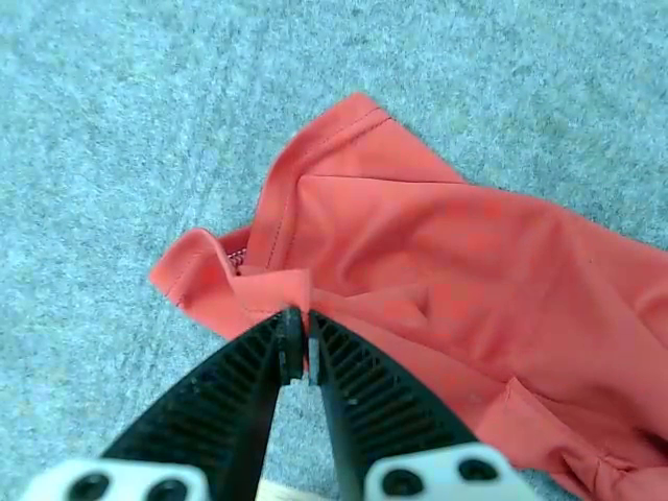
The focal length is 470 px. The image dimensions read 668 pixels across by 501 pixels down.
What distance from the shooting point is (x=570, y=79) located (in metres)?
0.229

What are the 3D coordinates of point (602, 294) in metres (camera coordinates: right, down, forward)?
(0.118, 0.021, 0.201)

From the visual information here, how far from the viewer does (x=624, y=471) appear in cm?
20.5

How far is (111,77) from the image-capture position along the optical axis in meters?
0.221

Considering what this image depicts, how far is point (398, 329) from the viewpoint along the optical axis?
0.200m

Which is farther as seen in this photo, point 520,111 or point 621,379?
point 520,111

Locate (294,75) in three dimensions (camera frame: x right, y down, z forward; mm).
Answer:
(-13, -80, 224)

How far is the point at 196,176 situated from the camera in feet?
0.734

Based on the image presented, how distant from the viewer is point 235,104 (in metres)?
0.223

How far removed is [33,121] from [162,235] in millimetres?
78

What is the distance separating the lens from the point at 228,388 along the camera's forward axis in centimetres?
9.9

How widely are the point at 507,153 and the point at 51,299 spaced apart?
22.7 centimetres

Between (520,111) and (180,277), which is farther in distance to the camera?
(520,111)

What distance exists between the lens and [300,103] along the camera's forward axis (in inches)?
8.84

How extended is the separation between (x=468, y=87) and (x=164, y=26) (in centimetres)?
14.5

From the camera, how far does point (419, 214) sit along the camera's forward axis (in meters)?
0.201

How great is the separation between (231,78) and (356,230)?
3.69 inches

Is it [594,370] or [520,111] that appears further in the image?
[520,111]

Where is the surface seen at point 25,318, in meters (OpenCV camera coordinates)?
(-0.139, 0.035, 0.224)

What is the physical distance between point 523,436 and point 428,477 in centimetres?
15.6

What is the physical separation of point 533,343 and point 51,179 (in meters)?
0.231
